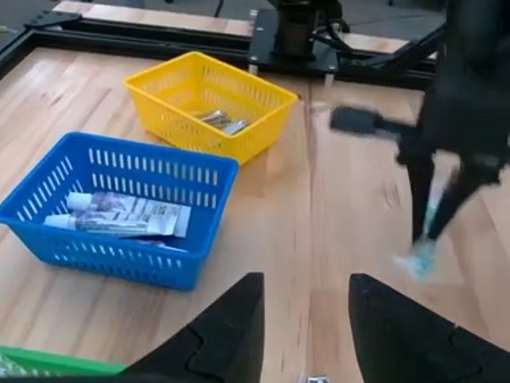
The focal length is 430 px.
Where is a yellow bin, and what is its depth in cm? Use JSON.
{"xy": [194, 85], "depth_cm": 51.4}
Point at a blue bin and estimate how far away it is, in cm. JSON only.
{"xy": [94, 163], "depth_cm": 38.0}
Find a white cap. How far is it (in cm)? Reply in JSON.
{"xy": [78, 199], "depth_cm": 35.9}
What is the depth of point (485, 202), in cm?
44.7
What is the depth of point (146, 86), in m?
0.462
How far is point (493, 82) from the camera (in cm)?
26.2
